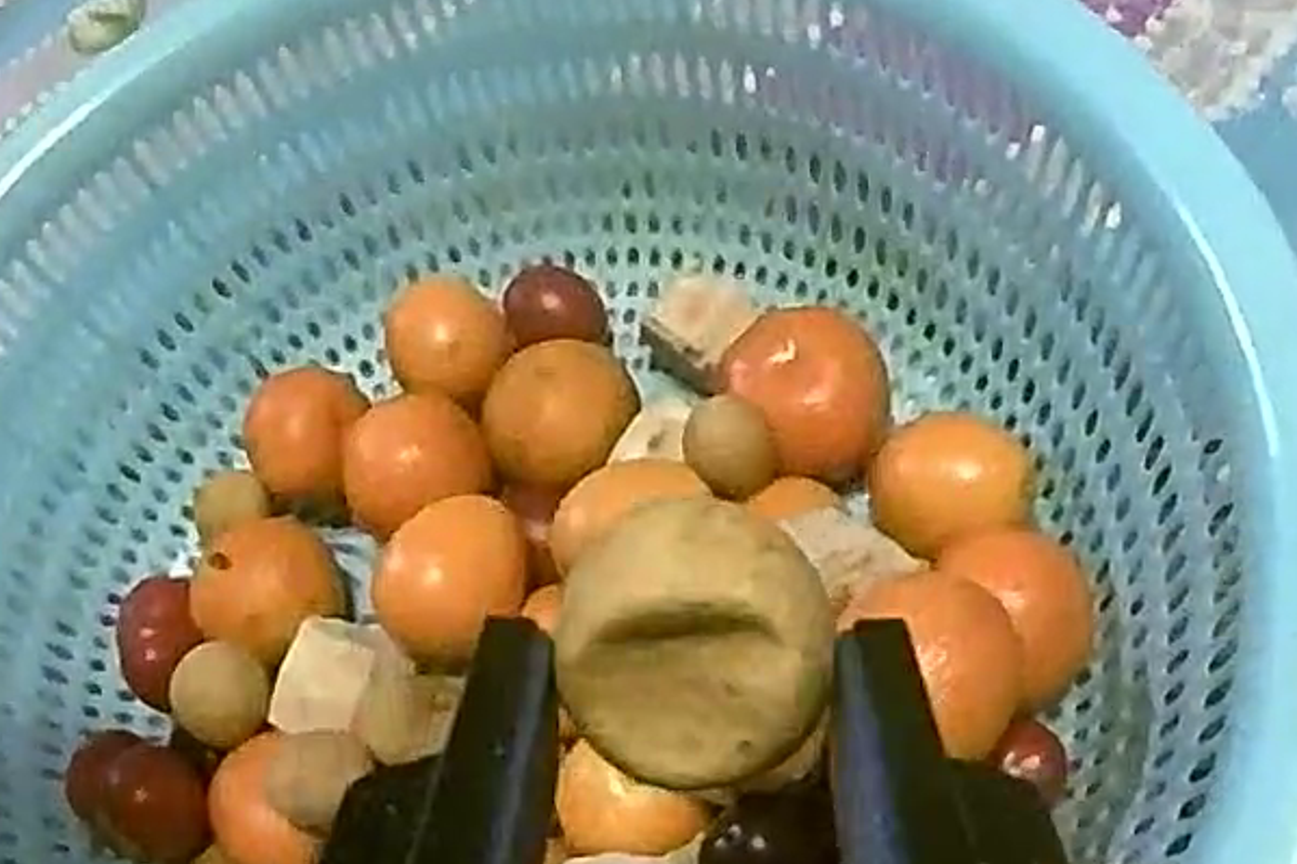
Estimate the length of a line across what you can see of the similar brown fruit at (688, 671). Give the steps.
Actual span ~ 2.6 cm
Edge pixels: (654, 784), (741, 505)
Span in the image = sqrt((741 - 654)**2 + (784 - 505)**2) = 292 px
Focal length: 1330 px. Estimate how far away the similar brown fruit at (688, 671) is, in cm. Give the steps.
Distance = focal length * actual span / span in the image = 1330 * 2.6 / 292 = 11.8 cm
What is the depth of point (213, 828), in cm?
29.4
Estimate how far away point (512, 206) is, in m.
0.38
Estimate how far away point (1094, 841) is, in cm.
23.5
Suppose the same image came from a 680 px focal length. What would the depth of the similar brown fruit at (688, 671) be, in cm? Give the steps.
Distance = focal length * actual span / span in the image = 680 * 2.6 / 292 = 6.1 cm
